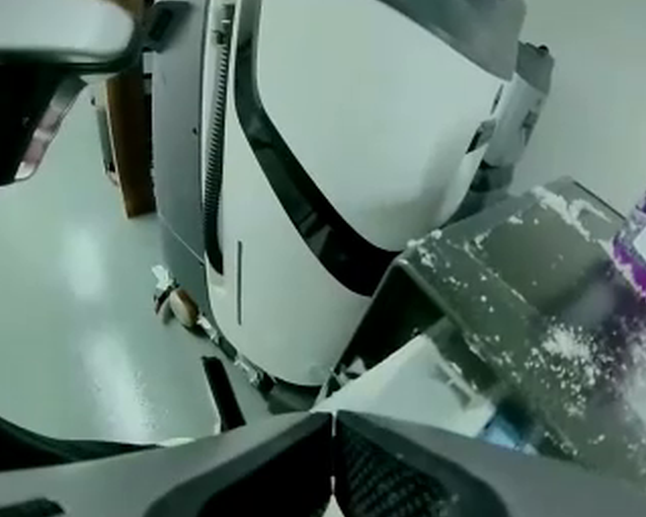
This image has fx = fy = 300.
Which is closer to the camera if you compare the drawer @ (x=418, y=372) and the point at (x=304, y=128)? Answer in JSON.
Answer:
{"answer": "drawer @ (x=418, y=372)"}
Give me the range from the camera to the point at (x=237, y=240). I need it in mm. Answer in JSON.
Answer:
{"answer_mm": 537}
Nearer to camera: the point at (x=501, y=288), or the point at (x=331, y=355)? Answer in JSON.
Answer:
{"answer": "point at (x=501, y=288)"}
